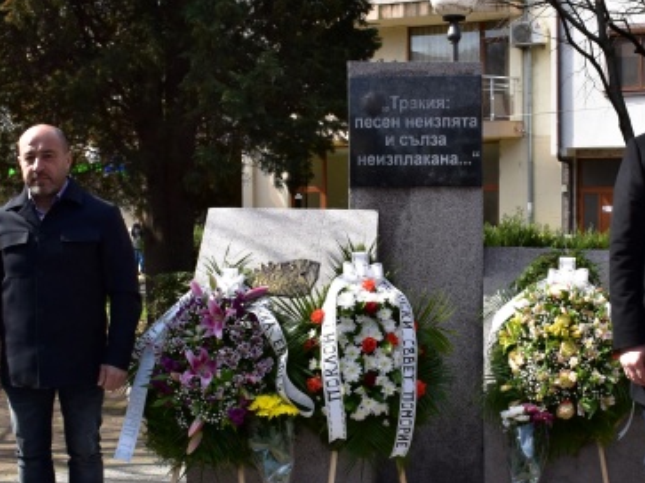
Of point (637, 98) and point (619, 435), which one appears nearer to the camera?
point (619, 435)

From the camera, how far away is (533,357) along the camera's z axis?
5.09 meters

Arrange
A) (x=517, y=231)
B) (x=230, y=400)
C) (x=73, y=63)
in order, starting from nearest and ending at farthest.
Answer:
(x=230, y=400) < (x=517, y=231) < (x=73, y=63)

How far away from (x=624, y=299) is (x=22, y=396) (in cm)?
263

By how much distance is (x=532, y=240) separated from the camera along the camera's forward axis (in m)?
9.77

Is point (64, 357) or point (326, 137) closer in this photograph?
point (64, 357)

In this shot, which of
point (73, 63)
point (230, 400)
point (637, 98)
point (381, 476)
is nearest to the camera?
point (230, 400)

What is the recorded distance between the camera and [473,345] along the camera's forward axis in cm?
600

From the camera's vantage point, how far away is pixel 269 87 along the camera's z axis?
17.8 metres

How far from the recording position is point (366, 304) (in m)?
5.14

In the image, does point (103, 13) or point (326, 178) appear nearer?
point (103, 13)

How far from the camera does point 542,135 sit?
3006 cm

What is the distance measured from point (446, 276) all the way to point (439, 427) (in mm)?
805

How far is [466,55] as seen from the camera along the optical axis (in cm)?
3117

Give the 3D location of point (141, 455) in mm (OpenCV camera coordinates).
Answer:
(-1341, 1593, 9034)

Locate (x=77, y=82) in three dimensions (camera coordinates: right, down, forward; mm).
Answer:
(-3622, -2357, 18243)

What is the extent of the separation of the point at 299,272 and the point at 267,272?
0.16m

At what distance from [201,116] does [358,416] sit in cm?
1362

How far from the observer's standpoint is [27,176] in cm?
532

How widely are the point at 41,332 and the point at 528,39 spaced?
82.5ft

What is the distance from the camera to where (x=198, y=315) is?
5.23 m

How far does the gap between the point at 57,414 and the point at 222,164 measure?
7689mm

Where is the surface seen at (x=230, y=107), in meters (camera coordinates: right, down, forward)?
(-1.32, -1.94, 17.59)
